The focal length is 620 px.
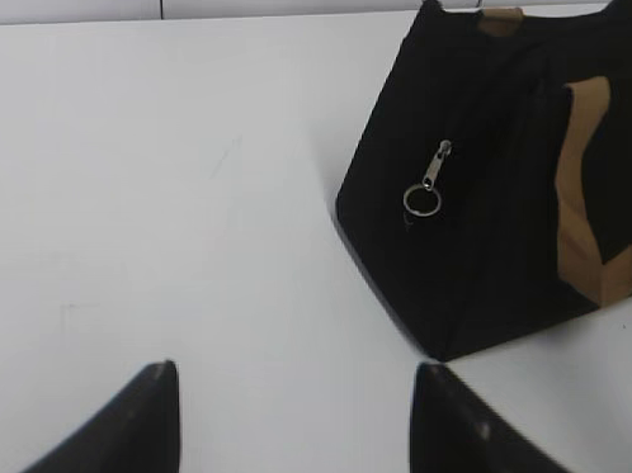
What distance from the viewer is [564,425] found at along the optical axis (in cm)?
35.7

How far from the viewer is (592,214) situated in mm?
333

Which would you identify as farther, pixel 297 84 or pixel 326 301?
pixel 297 84

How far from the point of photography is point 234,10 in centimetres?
64.8

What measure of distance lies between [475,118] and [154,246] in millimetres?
224

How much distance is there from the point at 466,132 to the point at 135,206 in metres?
0.242

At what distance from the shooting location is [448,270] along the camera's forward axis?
35.0 centimetres

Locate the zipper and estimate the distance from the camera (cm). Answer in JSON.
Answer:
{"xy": [429, 183], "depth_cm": 34.9}

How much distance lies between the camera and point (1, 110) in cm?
50.4

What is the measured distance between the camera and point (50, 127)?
1.626 ft

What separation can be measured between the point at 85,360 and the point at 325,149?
0.826 ft

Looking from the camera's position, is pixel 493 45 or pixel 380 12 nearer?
pixel 493 45

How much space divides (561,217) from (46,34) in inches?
19.73

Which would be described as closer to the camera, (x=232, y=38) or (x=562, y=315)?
(x=562, y=315)

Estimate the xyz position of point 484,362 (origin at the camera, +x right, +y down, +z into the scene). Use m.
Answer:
(0.101, 0.076, 0.381)

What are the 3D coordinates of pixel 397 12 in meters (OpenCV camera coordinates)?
(0.087, -0.240, 0.677)

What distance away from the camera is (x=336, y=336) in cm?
38.2

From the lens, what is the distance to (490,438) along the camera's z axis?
0.090m
